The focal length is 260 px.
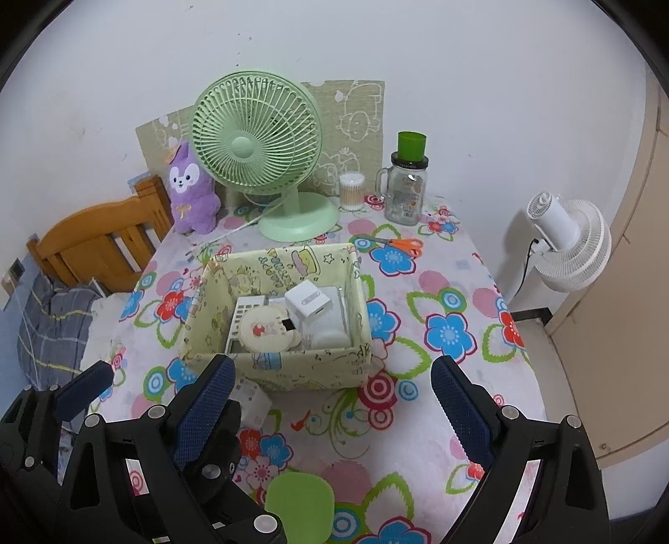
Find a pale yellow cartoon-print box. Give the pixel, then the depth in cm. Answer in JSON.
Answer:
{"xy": [310, 372], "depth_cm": 24.2}

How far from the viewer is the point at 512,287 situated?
676 mm

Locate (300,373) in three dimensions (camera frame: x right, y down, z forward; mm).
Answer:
(-32, 85, 242)

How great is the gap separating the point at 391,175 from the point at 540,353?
4.134 ft

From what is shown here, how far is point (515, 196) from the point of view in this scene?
594 mm

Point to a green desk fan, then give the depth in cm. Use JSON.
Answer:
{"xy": [259, 146], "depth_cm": 30.9}

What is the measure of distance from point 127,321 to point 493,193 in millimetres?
940

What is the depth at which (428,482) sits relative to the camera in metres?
0.21

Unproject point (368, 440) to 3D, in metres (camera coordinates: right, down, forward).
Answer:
(0.040, 0.173, 0.250)

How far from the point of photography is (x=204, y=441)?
7.1 centimetres

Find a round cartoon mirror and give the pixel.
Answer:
[268, 328]

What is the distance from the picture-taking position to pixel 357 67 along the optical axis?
0.38m

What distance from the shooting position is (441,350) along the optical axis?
0.32 metres

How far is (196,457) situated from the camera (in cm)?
6.3

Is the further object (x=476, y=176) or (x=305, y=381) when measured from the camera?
(x=476, y=176)

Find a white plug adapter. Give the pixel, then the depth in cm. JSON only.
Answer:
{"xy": [251, 401], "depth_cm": 23.6}

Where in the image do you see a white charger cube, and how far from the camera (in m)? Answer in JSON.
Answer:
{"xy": [307, 303], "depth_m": 0.303}

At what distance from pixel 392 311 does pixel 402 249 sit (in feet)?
0.47

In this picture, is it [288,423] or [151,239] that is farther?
[151,239]

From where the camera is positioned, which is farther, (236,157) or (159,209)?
(159,209)

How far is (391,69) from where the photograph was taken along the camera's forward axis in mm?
380

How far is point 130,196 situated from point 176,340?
52.3 cm
